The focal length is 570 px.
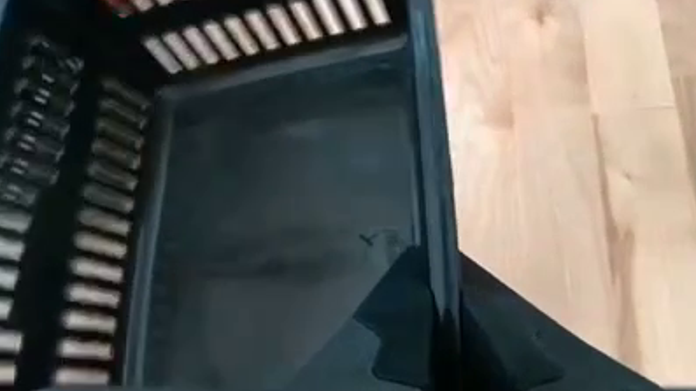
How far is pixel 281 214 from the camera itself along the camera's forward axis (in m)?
0.181

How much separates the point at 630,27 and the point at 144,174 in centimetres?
30.1

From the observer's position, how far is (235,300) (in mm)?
176

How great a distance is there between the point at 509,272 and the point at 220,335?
7.43 inches

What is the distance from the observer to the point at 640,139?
315 mm

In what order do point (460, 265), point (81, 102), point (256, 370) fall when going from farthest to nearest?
1. point (81, 102)
2. point (256, 370)
3. point (460, 265)

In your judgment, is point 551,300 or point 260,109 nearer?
point 260,109

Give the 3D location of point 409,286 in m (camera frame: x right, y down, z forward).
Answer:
(0.010, 0.014, 0.087)

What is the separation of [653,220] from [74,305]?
276 mm

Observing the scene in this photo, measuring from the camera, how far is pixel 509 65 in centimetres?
36.0

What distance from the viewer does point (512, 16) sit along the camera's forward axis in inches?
14.66

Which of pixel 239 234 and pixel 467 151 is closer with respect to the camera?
pixel 239 234

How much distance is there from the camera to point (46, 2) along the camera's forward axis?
17.9 centimetres

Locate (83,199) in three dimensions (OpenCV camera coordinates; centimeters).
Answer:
(-8.2, 0.1, 18.2)

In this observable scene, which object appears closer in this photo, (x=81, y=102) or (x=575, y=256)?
(x=81, y=102)

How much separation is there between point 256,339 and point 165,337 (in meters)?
0.032

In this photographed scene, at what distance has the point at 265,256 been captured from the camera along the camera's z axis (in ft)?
0.583

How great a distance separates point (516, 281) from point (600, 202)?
0.214 ft

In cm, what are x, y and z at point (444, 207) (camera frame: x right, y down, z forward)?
(1.7, 0.2, 9.8)

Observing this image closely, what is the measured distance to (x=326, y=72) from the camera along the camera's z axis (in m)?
0.194

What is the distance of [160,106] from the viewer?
0.696 ft

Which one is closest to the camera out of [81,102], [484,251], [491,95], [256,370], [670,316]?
[256,370]

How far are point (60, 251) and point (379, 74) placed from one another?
0.111 metres
